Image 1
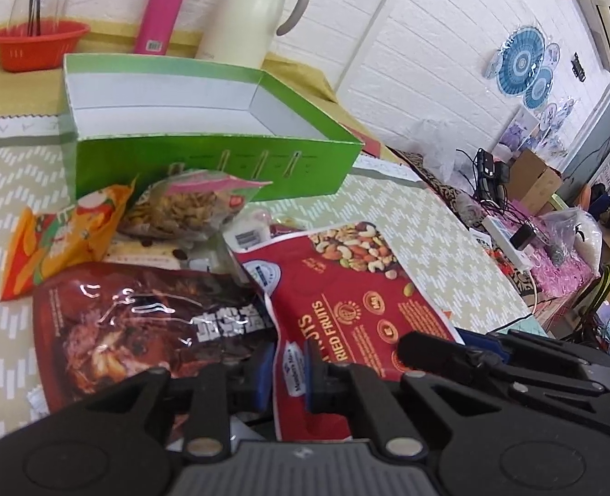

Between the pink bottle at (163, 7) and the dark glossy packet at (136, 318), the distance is fifty-seven centimetres.
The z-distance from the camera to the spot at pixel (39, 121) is twenty-six centimetres.
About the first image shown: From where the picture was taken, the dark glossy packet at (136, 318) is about fifteen centimetres away.
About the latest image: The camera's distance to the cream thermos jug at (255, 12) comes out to forty-nine centimetres.
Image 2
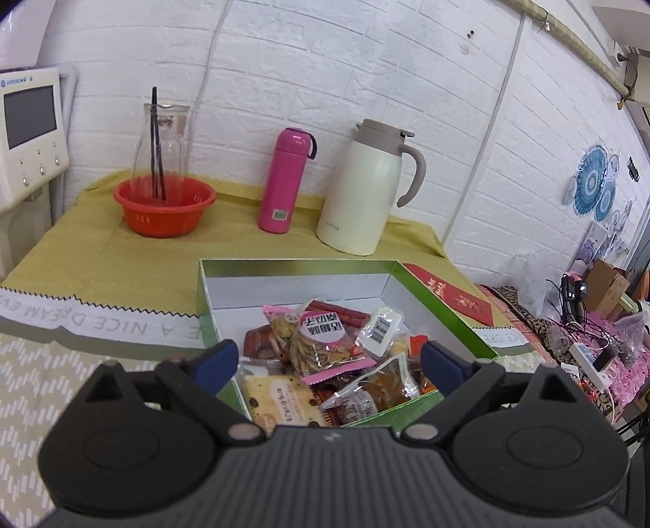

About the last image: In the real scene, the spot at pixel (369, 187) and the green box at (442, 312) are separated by twenty-eight centimetres, point to point.
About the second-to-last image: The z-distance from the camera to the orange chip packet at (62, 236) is sixteen centimetres.
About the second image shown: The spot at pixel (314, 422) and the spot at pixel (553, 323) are ninety-five centimetres apart.
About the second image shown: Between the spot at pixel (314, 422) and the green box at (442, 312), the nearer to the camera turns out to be the spot at pixel (314, 422).
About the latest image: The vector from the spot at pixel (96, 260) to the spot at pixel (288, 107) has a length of forty-four centimetres.
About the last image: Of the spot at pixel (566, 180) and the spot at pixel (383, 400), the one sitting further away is the spot at pixel (566, 180).
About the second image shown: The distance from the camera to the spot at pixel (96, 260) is thirty-two centimetres.
